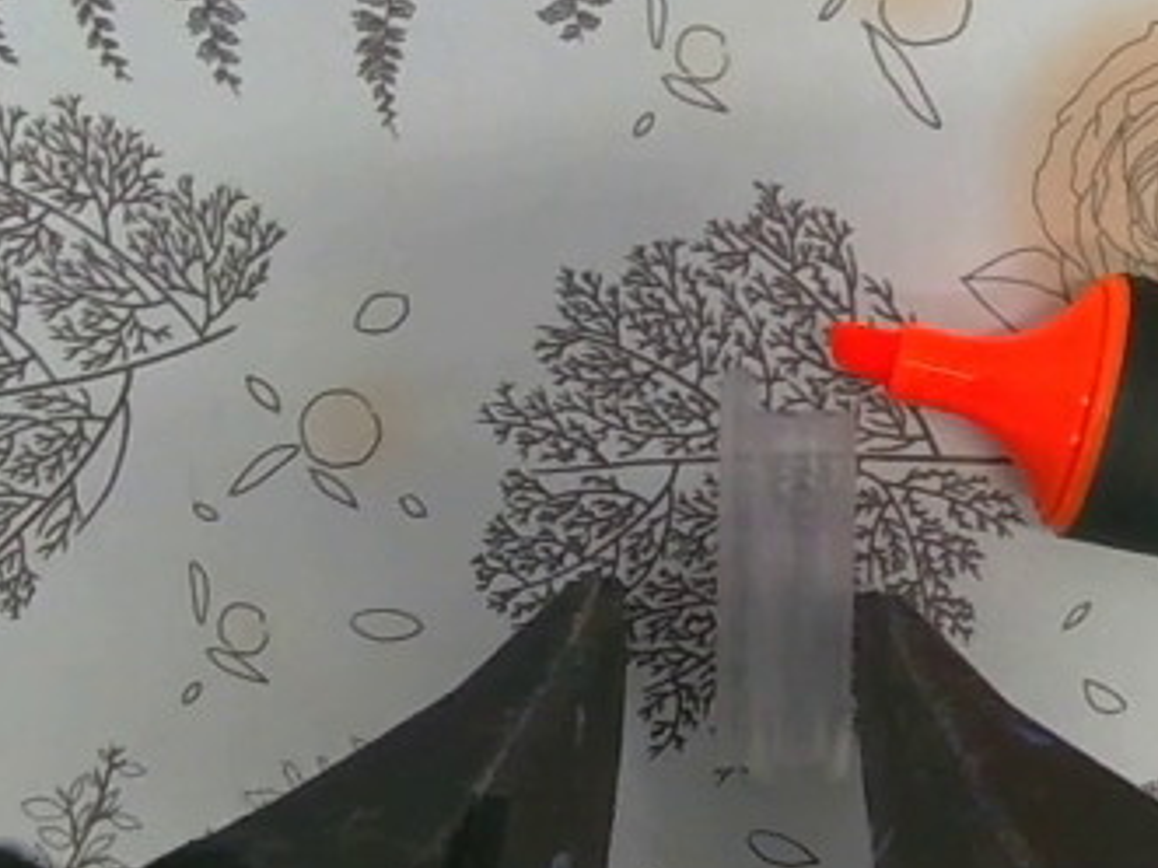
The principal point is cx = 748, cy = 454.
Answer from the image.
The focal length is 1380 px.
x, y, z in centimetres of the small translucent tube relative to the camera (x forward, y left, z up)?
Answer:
[14.7, -0.4, -1.0]
